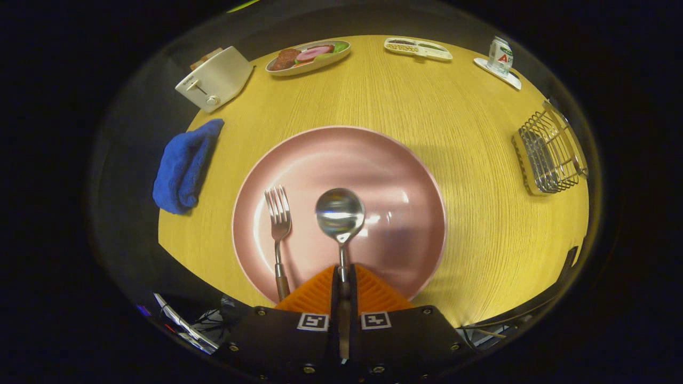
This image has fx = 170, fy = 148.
From this vantage point, how far off is the point at 335,84 (m)? No need to be exact. Number only.
0.21
What's the camera depth reading for the worktop at 480,122 (m)? No need to be exact. Number only.
0.16
For this image, determine the depth of the pink plate at 405,160. (Unit: m) No need to be exact. Number only.
0.13
If I drew a straight line from the point at 298,264 to the pink plate at 405,160, how long would it be (m)? No need to be exact. Number only.
0.14
Where along the depth axis is the point at 420,238, counting from the camera (m)? No need to be exact. Number only.
0.13
Give the depth of the point at 298,264 relative to the camera. (Unit: m) No need to be exact. Number only.
0.15
